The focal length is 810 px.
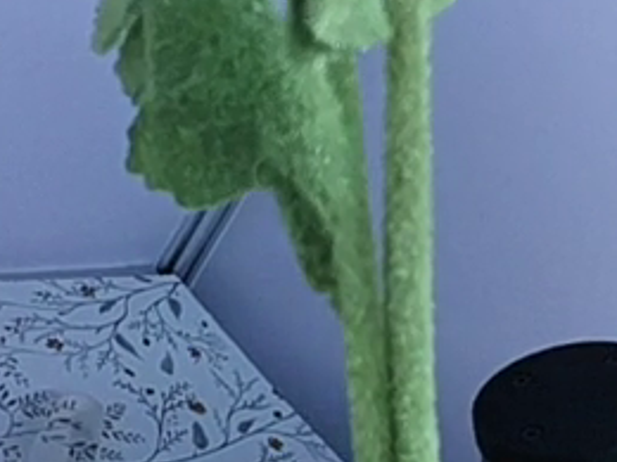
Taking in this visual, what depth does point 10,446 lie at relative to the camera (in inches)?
19.86

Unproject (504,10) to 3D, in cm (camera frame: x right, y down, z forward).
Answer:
(16.6, -19.1, 66.5)

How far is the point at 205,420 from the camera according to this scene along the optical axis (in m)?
0.645

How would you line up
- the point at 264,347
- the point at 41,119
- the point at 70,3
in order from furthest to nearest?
the point at 264,347 → the point at 41,119 → the point at 70,3

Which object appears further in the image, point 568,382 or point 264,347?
point 264,347

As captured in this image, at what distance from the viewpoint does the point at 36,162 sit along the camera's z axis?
0.627 m

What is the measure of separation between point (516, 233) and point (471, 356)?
4.48 inches

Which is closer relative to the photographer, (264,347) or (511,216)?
(511,216)

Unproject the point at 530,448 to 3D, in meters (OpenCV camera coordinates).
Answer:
(0.053, 0.054, 0.188)

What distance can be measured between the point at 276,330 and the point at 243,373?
0.069 m

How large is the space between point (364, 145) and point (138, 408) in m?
0.573

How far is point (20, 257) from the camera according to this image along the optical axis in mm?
681

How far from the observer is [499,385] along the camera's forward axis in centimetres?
21.7

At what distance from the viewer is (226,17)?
75 mm

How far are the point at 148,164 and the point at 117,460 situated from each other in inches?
20.14

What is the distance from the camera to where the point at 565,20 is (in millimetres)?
633

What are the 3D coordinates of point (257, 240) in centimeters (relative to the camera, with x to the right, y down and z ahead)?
(-5.1, 1.0, 81.3)

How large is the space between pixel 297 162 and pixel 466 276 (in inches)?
24.53

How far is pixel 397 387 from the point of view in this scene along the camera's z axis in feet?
0.262

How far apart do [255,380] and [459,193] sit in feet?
0.825

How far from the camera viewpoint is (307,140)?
0.250ft

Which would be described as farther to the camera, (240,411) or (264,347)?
(264,347)

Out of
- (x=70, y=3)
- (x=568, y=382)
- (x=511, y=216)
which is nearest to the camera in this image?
(x=568, y=382)
